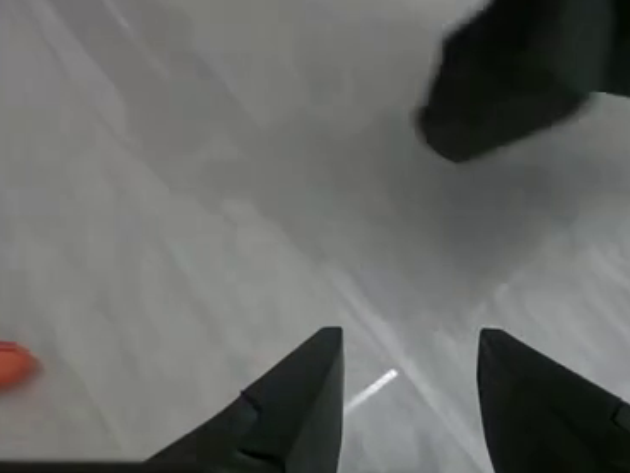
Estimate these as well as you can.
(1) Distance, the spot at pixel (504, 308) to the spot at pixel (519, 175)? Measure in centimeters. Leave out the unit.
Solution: 5.6
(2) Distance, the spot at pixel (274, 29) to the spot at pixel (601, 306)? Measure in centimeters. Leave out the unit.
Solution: 18.1
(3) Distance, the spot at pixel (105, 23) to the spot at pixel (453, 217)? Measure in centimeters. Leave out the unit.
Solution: 18.5
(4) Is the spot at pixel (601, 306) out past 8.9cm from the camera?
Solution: Yes
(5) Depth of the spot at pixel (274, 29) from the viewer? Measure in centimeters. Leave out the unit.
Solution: 25.4
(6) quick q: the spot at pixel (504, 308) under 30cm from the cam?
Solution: Yes
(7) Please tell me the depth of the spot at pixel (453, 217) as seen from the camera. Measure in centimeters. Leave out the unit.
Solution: 20.3
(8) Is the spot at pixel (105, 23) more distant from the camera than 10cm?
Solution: Yes
